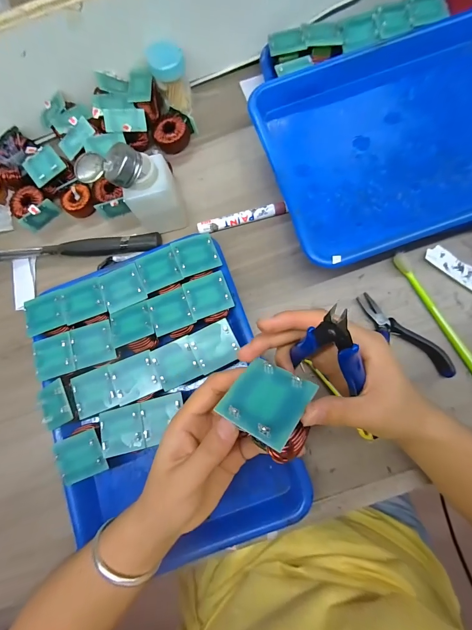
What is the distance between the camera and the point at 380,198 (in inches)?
13.15

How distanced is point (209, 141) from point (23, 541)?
1.903ft

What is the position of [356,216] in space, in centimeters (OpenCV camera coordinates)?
(13.9, -11.4, 32.9)

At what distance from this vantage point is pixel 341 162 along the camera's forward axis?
34.8 cm

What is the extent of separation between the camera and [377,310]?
32.9 centimetres

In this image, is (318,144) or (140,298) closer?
(140,298)

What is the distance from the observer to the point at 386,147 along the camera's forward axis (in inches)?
13.72

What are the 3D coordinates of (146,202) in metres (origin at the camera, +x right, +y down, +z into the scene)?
(-0.102, -0.128, 0.323)

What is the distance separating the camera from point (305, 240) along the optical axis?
1.009 ft

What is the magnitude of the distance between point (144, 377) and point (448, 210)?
14.81 inches

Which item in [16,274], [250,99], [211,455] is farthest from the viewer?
[16,274]

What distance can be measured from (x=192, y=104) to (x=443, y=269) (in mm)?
411

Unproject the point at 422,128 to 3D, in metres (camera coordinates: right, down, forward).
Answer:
(0.229, -0.230, 0.351)

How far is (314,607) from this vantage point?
23.3cm

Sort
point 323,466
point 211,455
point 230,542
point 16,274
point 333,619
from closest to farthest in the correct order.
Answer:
1. point 211,455
2. point 333,619
3. point 230,542
4. point 323,466
5. point 16,274

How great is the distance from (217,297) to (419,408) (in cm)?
20.3

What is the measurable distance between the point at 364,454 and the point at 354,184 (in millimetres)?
311

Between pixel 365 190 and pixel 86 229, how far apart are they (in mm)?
374

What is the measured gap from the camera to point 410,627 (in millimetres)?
201

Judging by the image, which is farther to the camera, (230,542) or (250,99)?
(250,99)

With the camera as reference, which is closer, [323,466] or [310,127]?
[323,466]

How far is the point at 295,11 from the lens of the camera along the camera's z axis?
0.386 meters

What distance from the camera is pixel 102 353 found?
31.3 centimetres
